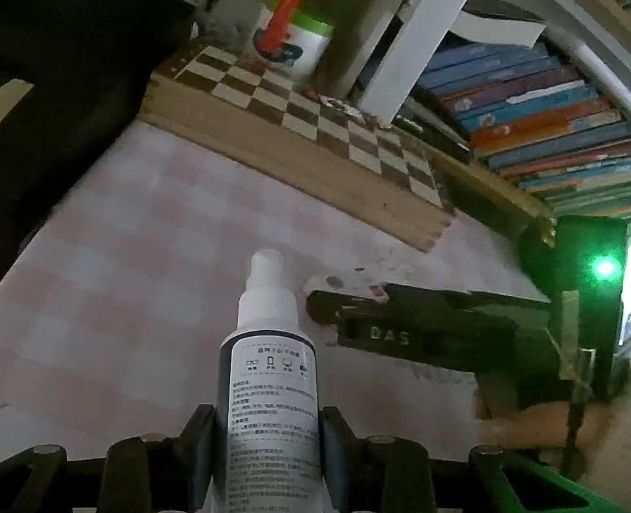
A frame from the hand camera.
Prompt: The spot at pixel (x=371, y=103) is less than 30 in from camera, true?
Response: yep

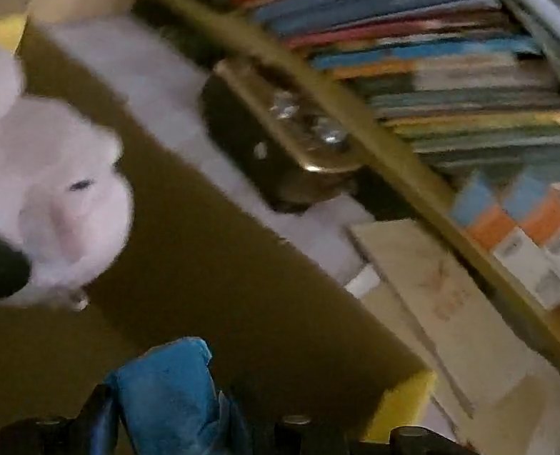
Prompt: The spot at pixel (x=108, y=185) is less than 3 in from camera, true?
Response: nope

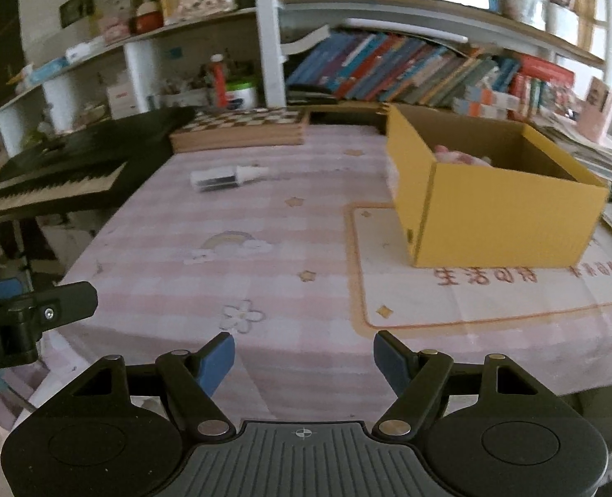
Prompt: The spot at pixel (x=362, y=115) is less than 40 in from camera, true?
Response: yep

